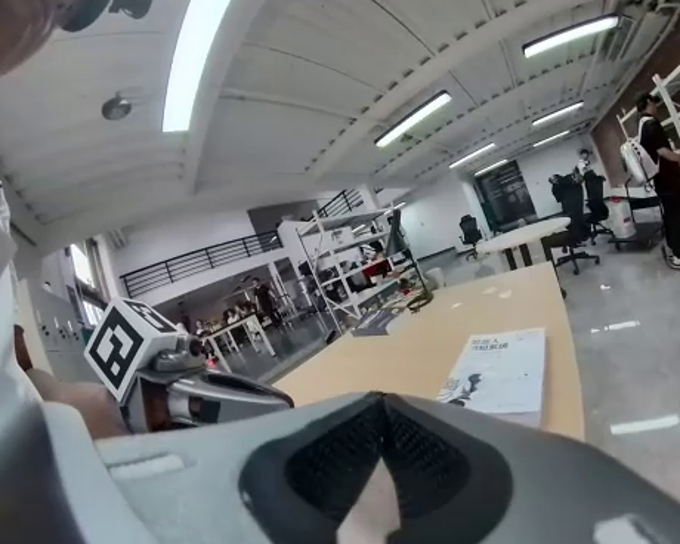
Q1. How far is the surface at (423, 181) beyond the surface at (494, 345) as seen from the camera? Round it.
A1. 4.9m

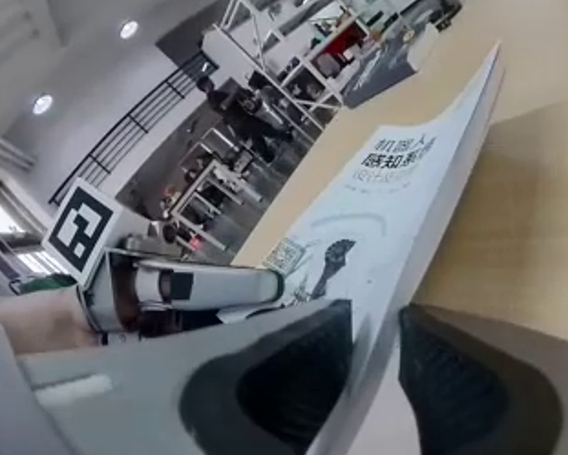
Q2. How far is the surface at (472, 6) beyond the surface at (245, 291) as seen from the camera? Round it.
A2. 0.2m

